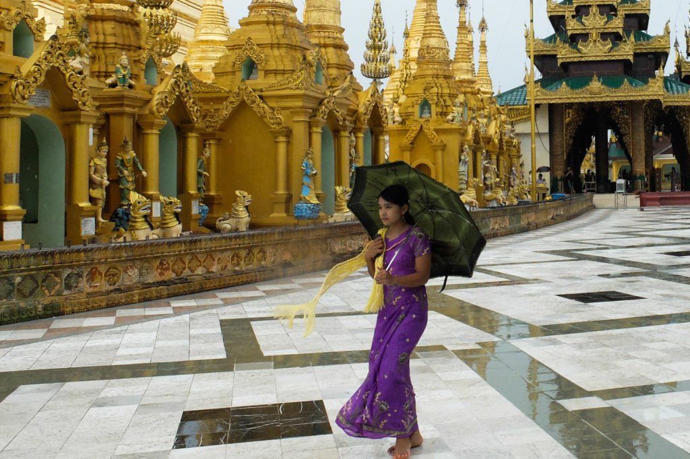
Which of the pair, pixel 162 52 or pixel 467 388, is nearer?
pixel 467 388

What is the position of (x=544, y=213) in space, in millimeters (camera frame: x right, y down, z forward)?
(7007, -579, 28156)

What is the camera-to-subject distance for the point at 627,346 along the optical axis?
7.48 meters

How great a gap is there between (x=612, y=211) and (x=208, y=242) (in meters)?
31.8

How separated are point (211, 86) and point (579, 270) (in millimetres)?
8260

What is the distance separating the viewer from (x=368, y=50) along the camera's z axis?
2886 cm

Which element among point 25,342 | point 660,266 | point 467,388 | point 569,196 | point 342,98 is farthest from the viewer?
point 569,196

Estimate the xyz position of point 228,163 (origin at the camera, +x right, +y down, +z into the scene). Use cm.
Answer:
(-244, -139, 1684)

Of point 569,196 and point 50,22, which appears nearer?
point 50,22

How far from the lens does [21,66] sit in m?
10.6

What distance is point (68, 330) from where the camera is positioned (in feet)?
28.5

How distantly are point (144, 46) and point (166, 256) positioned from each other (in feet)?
16.0

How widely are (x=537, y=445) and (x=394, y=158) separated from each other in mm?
22729

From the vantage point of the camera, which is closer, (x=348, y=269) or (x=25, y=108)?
(x=348, y=269)

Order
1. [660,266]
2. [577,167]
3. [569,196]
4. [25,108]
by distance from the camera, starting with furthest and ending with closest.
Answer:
[577,167] > [569,196] > [660,266] > [25,108]

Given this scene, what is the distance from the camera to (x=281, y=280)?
12906 millimetres

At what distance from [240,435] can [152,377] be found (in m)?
1.71

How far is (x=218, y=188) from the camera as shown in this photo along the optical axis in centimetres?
1700

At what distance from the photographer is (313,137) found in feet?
55.5

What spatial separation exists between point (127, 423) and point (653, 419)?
11.4 feet

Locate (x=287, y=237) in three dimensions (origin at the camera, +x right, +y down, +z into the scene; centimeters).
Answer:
(-95, 13, 1318)

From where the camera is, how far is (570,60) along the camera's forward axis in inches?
1887

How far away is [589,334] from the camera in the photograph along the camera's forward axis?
805 cm
